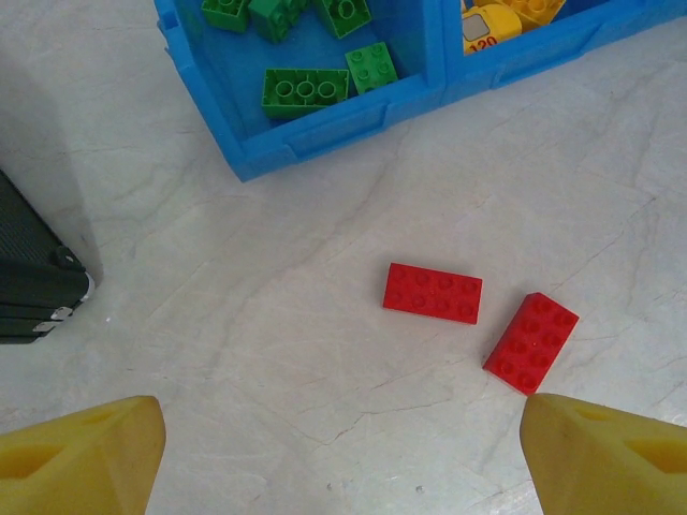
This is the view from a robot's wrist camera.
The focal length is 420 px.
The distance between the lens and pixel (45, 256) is 27 centimetres.
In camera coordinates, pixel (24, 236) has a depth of 27 centimetres.
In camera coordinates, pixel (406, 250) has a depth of 31 centimetres.
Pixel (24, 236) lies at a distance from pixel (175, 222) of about 10 centimetres.
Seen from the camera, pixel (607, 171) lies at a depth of 31 centimetres.
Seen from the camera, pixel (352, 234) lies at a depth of 32 centimetres.
